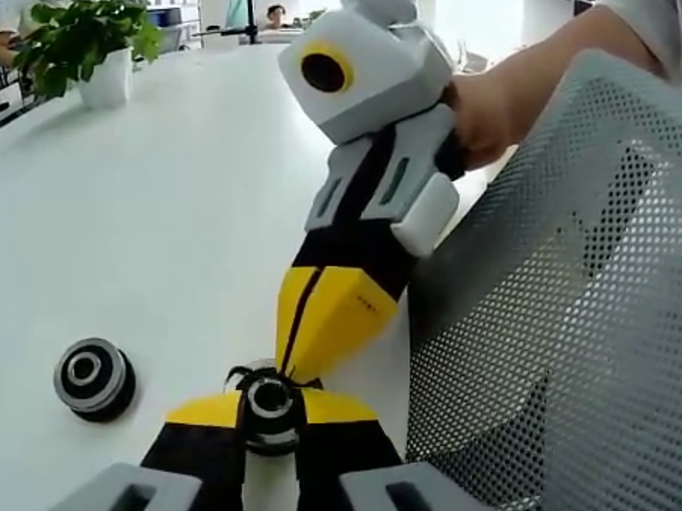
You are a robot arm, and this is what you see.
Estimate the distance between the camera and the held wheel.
122 mm
